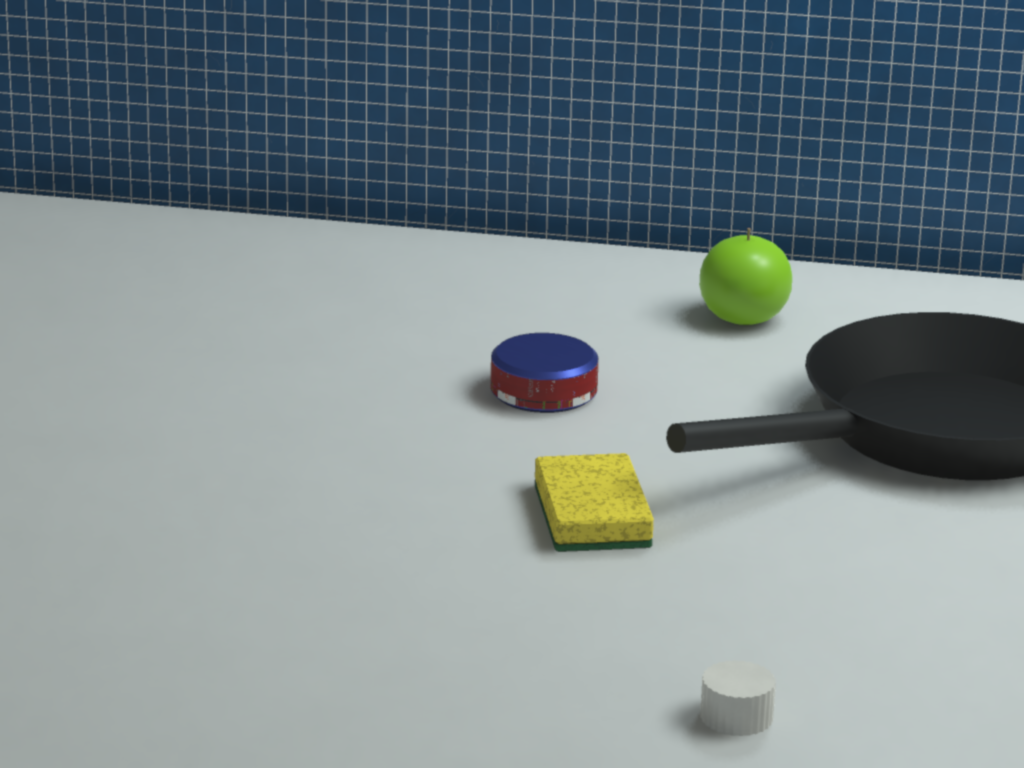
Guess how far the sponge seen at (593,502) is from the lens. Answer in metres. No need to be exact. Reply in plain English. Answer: I'd say 2.1m.
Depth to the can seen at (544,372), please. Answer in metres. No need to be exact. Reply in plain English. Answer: It's about 2.3m away.
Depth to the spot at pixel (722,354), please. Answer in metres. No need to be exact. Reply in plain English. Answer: Close to 2.4m.
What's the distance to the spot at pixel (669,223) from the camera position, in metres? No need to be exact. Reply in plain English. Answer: Roughly 2.6m from the viewpoint.
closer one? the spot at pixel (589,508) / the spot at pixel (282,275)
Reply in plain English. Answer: I'd say the spot at pixel (589,508).
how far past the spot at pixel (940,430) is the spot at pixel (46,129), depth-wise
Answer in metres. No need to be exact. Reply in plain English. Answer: 0.4m behind.
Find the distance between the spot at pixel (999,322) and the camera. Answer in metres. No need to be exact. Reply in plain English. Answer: The depth is 2.3m.
